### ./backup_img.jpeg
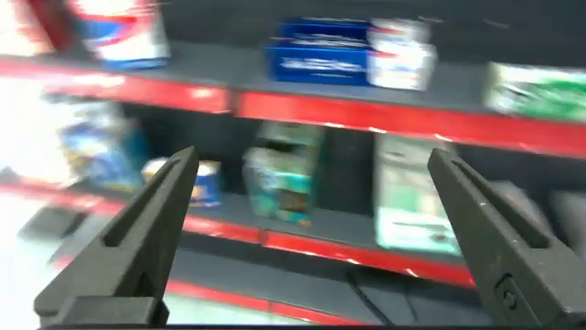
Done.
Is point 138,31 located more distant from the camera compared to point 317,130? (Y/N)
N.
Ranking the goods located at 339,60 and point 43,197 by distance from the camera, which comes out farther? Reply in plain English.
Point 43,197, I'd say.
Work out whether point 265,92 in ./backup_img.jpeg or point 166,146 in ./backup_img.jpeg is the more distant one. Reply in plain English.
Farther: point 166,146 in ./backup_img.jpeg
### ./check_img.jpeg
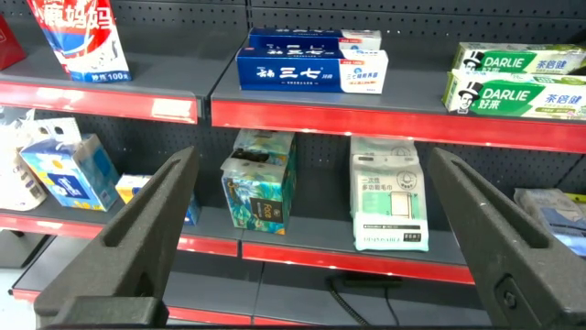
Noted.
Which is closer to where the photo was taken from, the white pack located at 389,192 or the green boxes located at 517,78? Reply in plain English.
The green boxes, it seems.
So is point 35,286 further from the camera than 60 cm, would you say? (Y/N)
Y.
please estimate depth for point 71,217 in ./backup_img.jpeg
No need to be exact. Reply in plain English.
135 cm or so.
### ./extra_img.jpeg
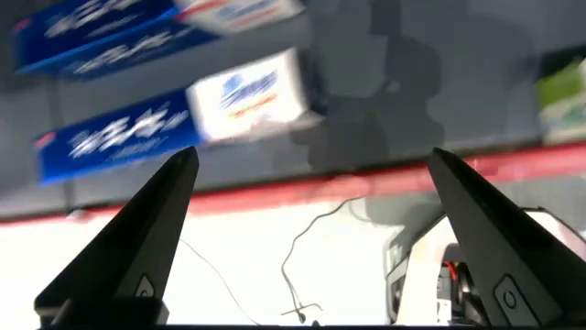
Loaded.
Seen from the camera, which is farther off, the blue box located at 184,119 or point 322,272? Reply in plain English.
Probably point 322,272.
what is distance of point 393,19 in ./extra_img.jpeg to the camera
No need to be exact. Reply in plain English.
Roughly 22 cm.
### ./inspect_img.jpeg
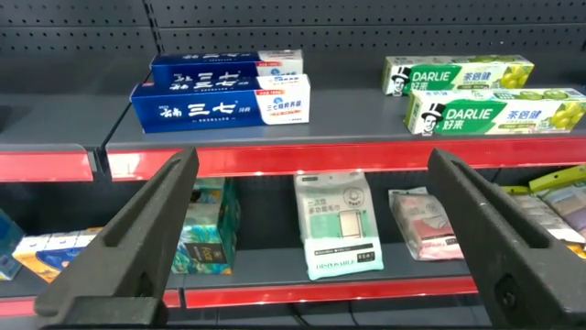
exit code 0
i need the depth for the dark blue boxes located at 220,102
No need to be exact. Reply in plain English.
39 cm.
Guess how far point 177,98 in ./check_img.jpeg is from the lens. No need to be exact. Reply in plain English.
It's about 47 cm away.
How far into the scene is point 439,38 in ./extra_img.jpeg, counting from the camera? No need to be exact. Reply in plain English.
21 cm or so.
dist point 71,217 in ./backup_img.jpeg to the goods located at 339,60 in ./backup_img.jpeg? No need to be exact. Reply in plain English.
Looks like 147 cm.
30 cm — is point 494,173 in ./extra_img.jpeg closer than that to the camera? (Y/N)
Y.
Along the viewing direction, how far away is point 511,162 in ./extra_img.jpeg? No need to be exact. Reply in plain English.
It's 20 cm away.
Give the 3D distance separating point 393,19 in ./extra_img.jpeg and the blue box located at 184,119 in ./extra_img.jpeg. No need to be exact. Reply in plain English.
My estimate is 17 cm.
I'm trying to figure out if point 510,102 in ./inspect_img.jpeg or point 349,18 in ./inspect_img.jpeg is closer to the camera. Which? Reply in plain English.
Pretty sure it's point 510,102 in ./inspect_img.jpeg.
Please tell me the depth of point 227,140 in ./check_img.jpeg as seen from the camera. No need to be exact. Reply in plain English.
I'd estimate 89 cm.
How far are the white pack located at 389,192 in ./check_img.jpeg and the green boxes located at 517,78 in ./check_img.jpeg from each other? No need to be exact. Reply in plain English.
Looks like 37 cm.
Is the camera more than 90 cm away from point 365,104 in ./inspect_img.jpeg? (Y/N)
N.
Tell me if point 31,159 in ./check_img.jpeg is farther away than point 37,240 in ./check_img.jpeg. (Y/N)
N.
